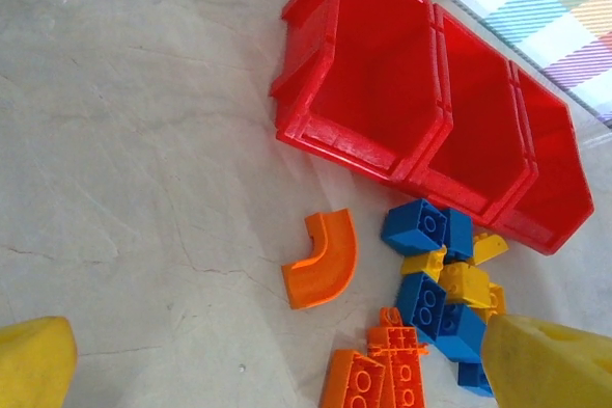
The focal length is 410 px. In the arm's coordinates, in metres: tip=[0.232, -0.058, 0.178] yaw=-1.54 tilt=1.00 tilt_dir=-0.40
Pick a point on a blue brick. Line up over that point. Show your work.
Blue brick: at (415, 226)
Spot straight below the gripper: (111, 353)
Gap right in the picture ≈ 0.210 m
Gap up in the picture ≈ 0.094 m
Picture right, in the arm's axes = (cos(yaw), sin(yaw)) = (cos(-1.54), sin(-1.54)) = (0.031, -1.000)
Picture up, in the arm's axes = (-sin(yaw), cos(yaw)) = (1.000, 0.031)
Move = gap right × picture right + gap up × picture up = 0.210 × (0.031, -1.000) + 0.094 × (1.000, 0.031) = (0.101, -0.207) m
Target = tip + move = (0.232, -0.058) + (0.101, -0.207) = (0.333, -0.265) m
Distance to move = √(0.101² + (-0.207)²) = 0.230 m
Already lined up (within 0.02 m)? 0.230 ≥ 0.02, so no
